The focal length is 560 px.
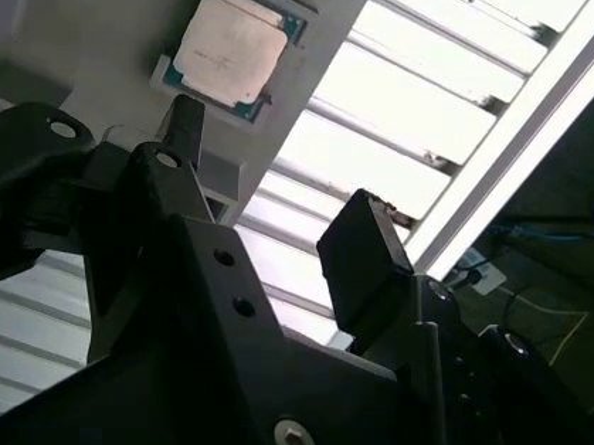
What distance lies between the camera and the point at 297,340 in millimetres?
88

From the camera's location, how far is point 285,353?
0.076 meters

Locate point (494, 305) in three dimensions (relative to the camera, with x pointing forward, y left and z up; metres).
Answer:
(1.455, -0.484, -0.204)

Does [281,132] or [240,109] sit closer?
[240,109]

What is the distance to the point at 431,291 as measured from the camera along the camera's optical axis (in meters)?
0.123

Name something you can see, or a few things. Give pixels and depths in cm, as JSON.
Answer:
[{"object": "cpu", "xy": [233, 53], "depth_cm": 25.0}]

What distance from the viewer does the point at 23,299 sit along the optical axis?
344 mm

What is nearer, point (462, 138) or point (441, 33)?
point (441, 33)

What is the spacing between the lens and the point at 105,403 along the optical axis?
64 millimetres

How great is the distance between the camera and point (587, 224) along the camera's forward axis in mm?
1274

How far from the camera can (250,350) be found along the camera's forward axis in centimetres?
7.2

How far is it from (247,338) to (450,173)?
264 millimetres

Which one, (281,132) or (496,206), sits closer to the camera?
(281,132)

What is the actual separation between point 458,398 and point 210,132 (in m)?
0.221

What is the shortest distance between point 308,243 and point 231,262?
0.819 ft

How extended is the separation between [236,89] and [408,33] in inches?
3.49

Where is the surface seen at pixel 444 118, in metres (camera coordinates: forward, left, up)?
(0.299, -0.076, 0.054)

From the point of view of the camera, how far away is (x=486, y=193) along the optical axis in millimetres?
325
